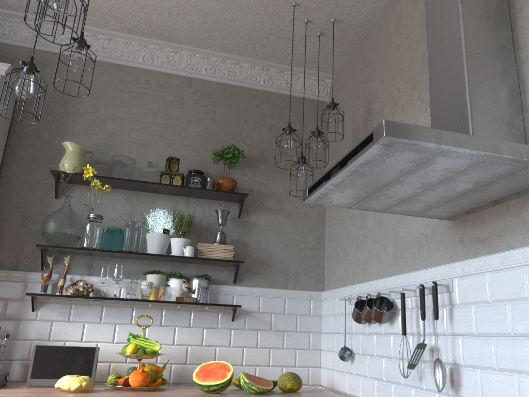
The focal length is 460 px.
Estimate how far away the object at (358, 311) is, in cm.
262.9
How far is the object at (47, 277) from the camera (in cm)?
292.0
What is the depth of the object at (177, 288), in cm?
314.6
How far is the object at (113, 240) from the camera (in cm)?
310.0
